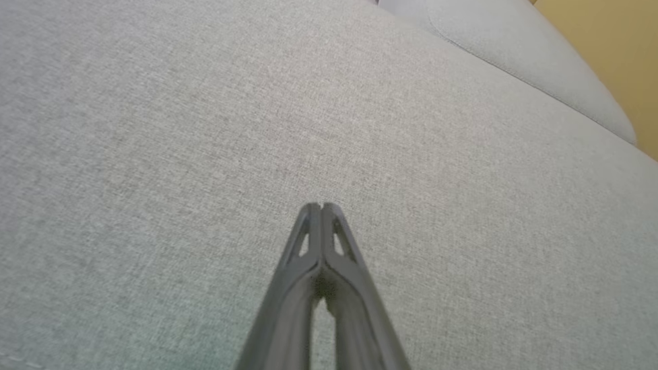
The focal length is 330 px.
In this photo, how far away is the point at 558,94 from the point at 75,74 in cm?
74.8

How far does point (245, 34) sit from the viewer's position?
0.752 ft

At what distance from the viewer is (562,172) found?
27.8 centimetres

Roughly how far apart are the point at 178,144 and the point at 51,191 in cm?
5.5

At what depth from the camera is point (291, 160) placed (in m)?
0.18

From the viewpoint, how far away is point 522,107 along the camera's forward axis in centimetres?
33.7

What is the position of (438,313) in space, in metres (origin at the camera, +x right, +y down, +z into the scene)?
(0.054, 0.063, 0.162)

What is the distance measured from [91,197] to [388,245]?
0.452ft

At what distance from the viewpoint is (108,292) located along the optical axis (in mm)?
121

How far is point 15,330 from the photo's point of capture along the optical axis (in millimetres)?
107

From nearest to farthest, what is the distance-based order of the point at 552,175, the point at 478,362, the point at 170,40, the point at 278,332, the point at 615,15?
the point at 278,332 < the point at 478,362 < the point at 170,40 < the point at 552,175 < the point at 615,15

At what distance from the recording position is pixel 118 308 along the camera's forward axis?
12.0cm

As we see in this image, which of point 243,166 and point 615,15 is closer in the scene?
point 243,166

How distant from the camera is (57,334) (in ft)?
0.36

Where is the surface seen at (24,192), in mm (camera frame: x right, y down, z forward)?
(-123, 3, 125)

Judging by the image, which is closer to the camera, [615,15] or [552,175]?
[552,175]

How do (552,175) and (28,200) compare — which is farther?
(552,175)

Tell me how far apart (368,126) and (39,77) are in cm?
17.9

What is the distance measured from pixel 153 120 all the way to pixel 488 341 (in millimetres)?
201

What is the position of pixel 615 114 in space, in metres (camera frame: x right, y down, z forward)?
(0.606, -0.149, 0.691)

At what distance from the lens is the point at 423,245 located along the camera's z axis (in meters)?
0.18

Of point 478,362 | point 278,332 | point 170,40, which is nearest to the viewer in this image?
point 278,332

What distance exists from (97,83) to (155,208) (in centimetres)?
7.8
